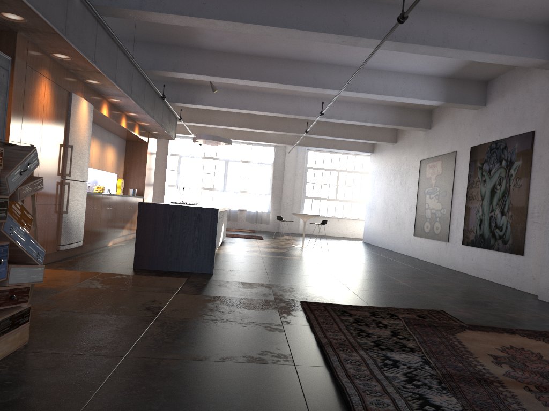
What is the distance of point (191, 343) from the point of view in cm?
346

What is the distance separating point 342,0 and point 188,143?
48.5ft

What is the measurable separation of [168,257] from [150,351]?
12.4 feet

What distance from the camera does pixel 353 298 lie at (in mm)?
5841

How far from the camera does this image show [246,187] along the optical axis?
2071 cm

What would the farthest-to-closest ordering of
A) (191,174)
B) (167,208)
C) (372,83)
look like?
1. (191,174)
2. (372,83)
3. (167,208)

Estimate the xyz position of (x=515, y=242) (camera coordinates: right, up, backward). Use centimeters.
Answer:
(383, -47, -824)

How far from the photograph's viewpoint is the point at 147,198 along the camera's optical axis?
12.6 metres

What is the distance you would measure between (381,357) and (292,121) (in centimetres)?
1243

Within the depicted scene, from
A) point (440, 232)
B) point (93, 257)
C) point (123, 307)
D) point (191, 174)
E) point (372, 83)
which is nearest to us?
point (123, 307)

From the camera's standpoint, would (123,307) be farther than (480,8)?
No

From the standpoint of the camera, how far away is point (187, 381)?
8.92 ft

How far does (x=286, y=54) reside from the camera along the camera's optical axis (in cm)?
901

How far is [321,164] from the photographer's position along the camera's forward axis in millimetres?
21201

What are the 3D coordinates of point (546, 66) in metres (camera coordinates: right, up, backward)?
(3.73, 2.22, -7.04)

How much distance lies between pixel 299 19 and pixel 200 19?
4.36 ft

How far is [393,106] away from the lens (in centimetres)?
1250

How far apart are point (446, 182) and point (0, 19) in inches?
368

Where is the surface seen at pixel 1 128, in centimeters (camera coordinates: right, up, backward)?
(-251, 75, -406)

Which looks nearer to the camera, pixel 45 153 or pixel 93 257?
pixel 45 153

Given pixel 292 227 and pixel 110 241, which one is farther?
pixel 292 227

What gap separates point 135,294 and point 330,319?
6.86 ft

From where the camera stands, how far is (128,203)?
1070 centimetres
